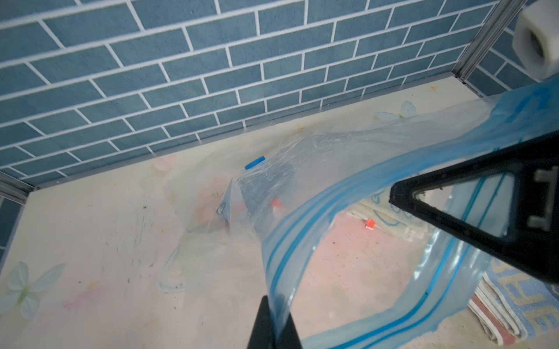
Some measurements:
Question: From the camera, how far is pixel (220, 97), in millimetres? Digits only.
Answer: 419

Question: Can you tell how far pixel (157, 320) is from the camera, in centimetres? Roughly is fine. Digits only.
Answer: 31

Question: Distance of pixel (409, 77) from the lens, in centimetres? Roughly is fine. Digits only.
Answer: 55

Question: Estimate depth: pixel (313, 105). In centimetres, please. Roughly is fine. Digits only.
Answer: 51

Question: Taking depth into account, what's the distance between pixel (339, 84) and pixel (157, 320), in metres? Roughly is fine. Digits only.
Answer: 0.59

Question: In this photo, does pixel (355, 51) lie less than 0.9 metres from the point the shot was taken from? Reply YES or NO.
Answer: YES

